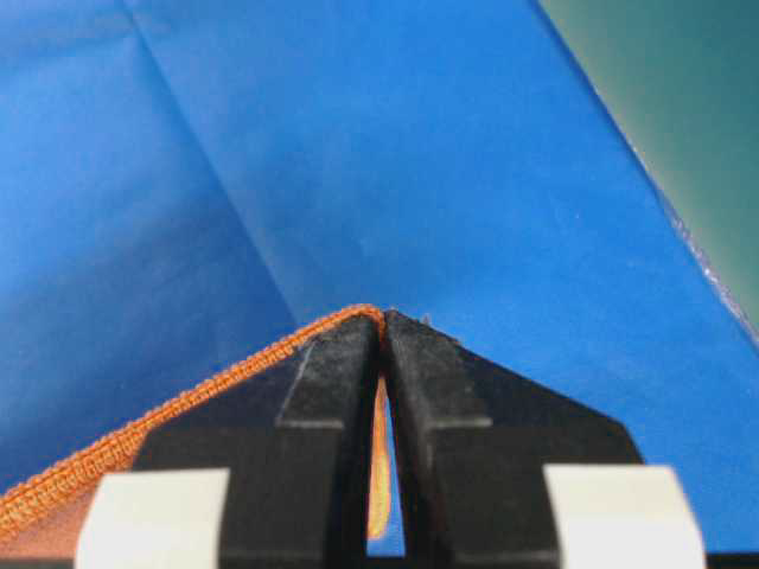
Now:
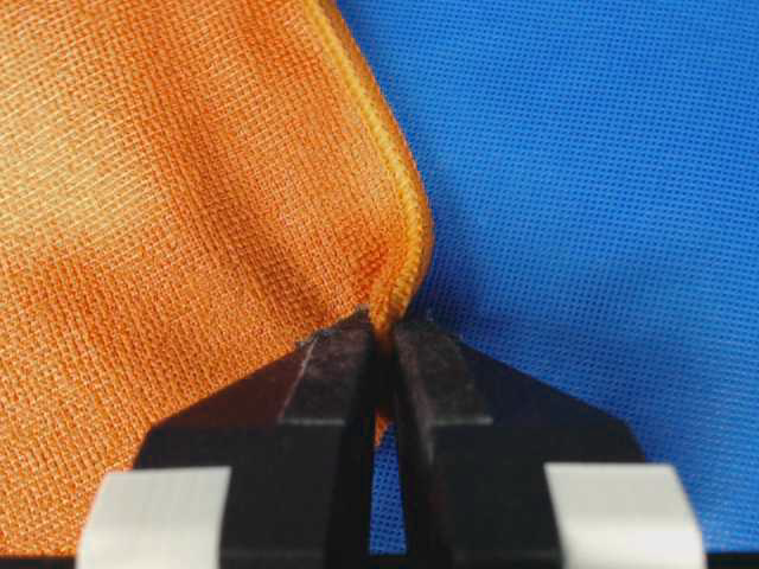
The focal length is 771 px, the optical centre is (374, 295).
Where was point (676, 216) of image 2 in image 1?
hidden
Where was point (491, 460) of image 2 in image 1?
on the gripper
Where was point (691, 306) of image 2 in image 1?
hidden
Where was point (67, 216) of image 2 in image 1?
hidden
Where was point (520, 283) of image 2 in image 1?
hidden
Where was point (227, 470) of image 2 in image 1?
on the gripper
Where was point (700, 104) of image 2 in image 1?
hidden
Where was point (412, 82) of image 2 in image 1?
hidden
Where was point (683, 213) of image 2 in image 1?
hidden
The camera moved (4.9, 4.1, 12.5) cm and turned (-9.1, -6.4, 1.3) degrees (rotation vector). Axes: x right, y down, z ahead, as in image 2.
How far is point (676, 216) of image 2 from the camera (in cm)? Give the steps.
Match in image 1: hidden, so can't triangulate
Depth by eye ≈ 17.0 cm
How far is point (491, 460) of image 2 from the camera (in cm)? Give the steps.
Match in image 1: it moves with the camera, so can't triangulate
Depth by eye ≈ 8.6 cm
